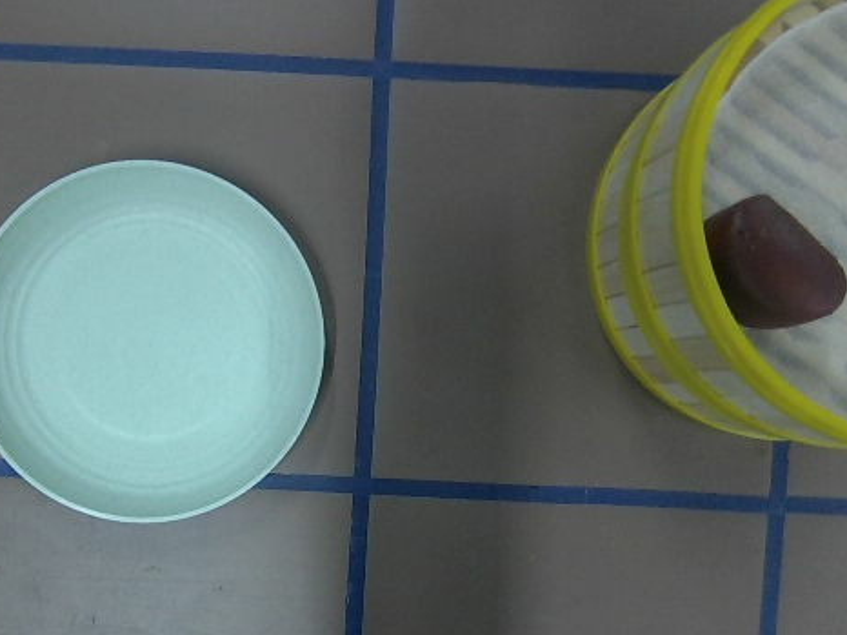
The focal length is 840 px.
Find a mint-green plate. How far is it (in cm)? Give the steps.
Location: (142, 313)
Opposite edges: (143, 161), (143, 521)
Span in the image = 521 - 161 = 360 px
Physical span ≈ 19.9 cm
Distance from the camera = focal length * physical span / span in the image = 840 * 19.9 / 360 = 46.4 cm
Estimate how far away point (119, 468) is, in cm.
48.6
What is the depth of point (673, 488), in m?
0.490
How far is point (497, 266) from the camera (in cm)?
48.6
